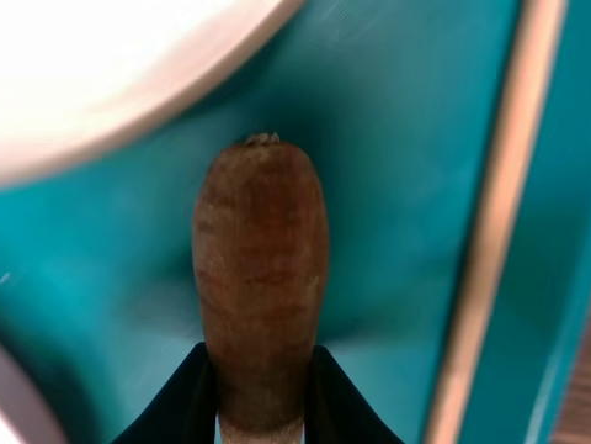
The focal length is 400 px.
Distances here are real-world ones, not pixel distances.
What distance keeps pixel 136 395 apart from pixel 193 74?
0.277ft

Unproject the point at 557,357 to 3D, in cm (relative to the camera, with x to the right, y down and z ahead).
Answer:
(5.7, 2.9, 9.1)

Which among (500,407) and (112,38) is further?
(500,407)

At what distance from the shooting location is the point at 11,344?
0.325 feet

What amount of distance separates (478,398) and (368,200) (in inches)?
2.29

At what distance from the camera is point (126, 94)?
8.3 cm

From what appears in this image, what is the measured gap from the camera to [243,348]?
7.8 centimetres

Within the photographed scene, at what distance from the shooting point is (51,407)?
10.4cm

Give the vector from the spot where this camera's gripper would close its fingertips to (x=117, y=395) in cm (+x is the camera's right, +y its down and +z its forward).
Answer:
(-3.9, 1.3, 1.0)

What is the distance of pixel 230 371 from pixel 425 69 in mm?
74

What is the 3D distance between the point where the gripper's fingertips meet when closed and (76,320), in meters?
0.05

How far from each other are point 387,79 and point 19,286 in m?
0.10

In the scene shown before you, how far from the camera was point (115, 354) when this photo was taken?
10.1 centimetres

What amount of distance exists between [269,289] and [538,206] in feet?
0.20

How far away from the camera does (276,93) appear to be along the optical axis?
87 millimetres

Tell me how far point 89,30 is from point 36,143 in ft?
0.09

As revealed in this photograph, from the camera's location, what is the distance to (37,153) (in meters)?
0.09

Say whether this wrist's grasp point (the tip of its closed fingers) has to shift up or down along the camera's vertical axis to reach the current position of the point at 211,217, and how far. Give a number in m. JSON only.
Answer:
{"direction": "up", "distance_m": 0.035}

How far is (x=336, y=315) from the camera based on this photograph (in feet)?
0.33

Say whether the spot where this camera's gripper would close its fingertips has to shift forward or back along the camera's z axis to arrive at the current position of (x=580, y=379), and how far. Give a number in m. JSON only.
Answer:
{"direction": "forward", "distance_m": 0.018}

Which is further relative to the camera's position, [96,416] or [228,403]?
[96,416]

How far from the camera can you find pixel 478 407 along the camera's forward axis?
0.342 feet

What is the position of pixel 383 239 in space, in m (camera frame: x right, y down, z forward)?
(0.020, 0.004, 0.096)

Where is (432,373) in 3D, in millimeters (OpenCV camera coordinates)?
(35, 39, 107)
